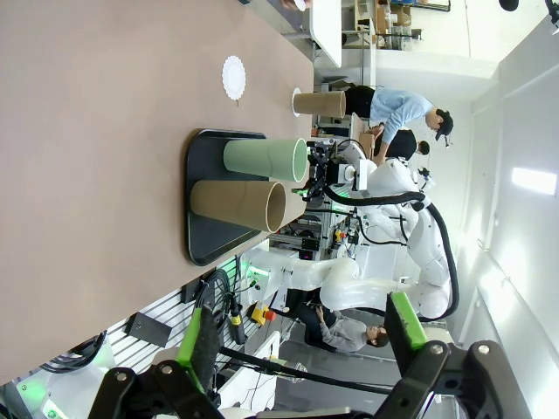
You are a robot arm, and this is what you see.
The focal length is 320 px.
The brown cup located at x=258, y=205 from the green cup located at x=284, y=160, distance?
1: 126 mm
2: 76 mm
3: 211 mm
1
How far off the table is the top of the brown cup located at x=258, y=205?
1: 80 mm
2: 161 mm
2
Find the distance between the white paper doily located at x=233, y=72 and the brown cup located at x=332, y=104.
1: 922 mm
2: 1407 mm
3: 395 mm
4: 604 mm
3
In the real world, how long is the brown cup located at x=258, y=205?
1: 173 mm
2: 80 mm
1
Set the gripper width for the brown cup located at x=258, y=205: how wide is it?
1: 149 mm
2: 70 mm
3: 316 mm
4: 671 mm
2
